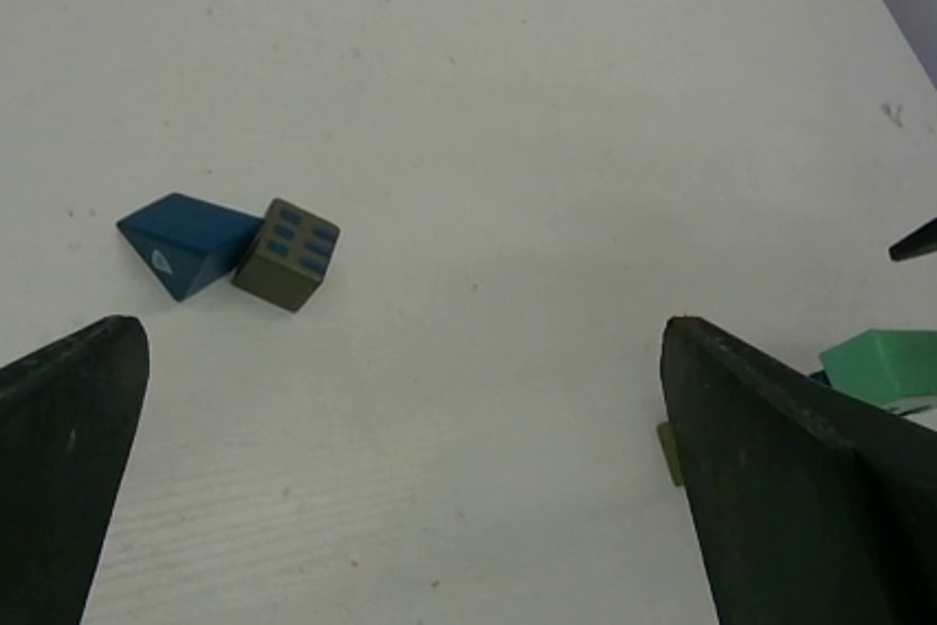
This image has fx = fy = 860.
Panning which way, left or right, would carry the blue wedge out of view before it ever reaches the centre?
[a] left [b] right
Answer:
b
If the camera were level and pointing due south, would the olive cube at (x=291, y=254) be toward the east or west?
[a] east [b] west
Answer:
a
